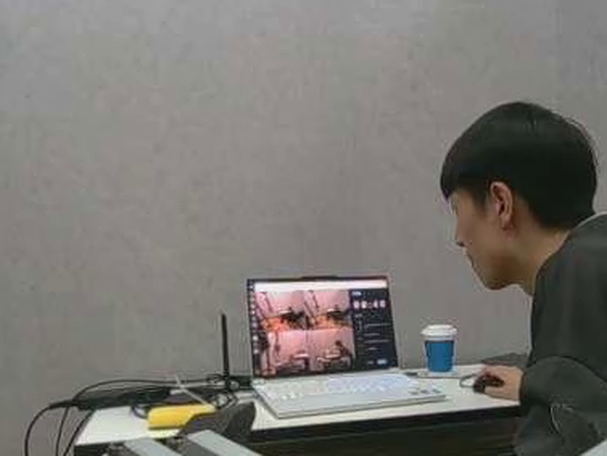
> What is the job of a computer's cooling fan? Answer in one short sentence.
It moves air to carry heat away from the computer's parts.
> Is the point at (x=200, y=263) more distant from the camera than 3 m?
No
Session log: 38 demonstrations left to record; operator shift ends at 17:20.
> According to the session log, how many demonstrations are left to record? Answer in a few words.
38 demonstrations
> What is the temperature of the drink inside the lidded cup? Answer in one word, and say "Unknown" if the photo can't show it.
Unknown
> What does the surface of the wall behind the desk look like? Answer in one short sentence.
The wall is grey with a faint, mottled texture.
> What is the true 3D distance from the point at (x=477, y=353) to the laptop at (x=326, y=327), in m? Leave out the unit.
0.53
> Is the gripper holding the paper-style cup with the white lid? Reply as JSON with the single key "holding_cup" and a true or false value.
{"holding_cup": false}
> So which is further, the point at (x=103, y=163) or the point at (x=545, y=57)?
point at (x=545, y=57)
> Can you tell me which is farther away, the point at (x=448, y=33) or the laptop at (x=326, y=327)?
point at (x=448, y=33)
